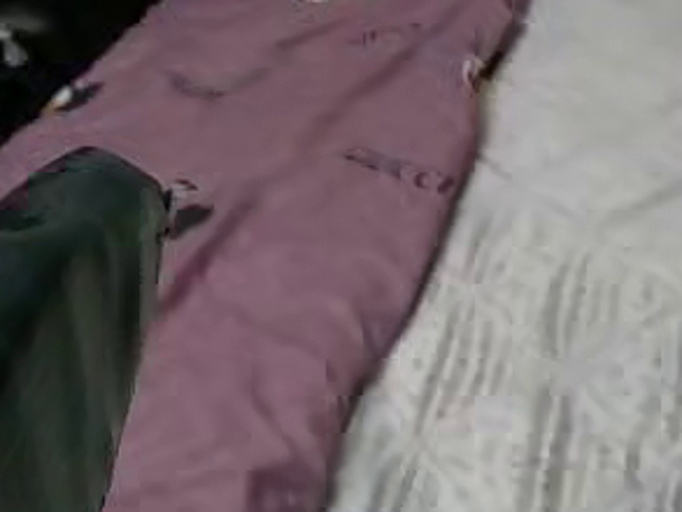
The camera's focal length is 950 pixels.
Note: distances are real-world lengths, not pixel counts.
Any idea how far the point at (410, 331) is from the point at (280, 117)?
29.3 centimeters

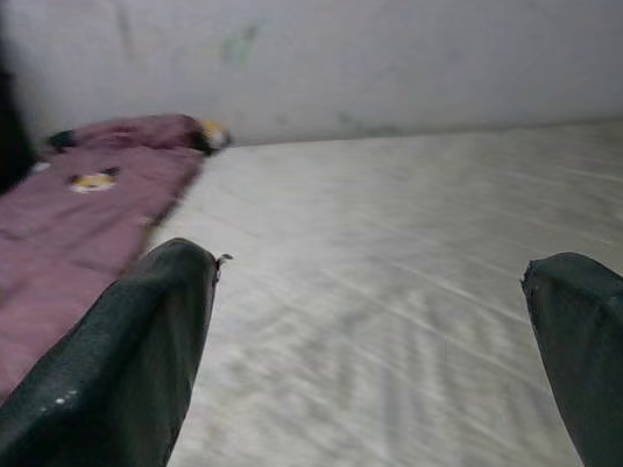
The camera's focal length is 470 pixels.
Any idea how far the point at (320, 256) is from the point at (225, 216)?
27.9 centimeters

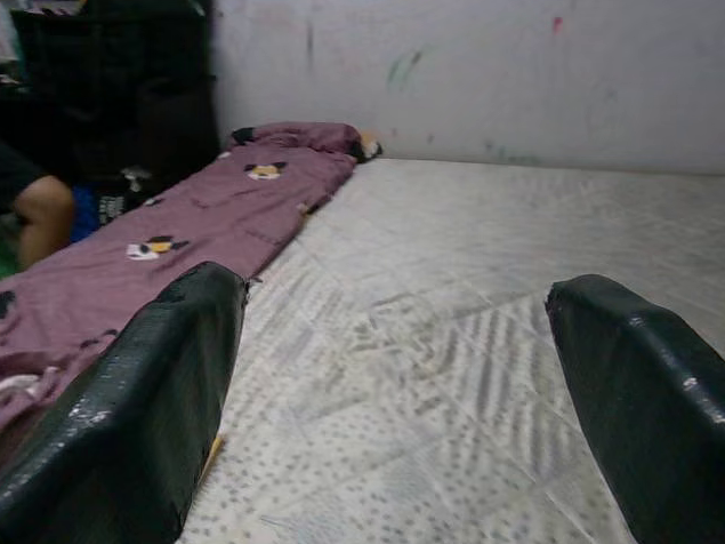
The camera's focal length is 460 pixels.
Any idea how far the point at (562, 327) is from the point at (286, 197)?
113.3 centimeters

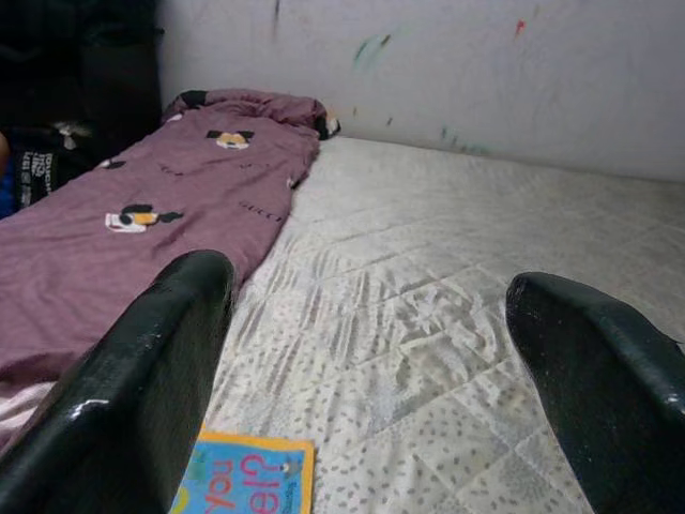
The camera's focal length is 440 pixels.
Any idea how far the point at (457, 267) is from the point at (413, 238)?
12.0 centimeters

